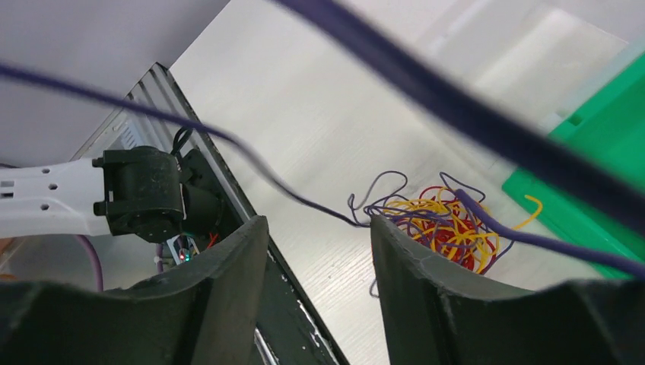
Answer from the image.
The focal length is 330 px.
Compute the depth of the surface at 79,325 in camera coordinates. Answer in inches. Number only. 1.5
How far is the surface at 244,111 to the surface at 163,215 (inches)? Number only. 7.9
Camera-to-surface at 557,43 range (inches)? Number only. 12.2
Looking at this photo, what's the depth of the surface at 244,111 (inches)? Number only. 18.1
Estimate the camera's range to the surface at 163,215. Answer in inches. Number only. 12.5
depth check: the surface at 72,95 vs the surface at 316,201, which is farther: surface at 72,95
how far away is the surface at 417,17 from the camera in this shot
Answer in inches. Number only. 14.9
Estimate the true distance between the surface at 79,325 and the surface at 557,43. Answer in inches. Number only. 15.8
